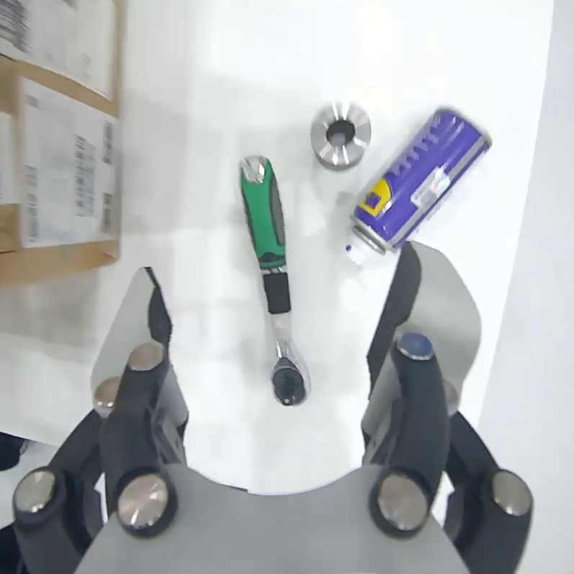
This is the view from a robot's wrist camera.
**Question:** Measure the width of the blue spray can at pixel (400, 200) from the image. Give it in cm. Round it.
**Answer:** 4

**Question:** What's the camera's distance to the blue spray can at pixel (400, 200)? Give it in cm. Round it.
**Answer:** 23

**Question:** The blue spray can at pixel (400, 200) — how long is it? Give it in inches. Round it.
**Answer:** 5

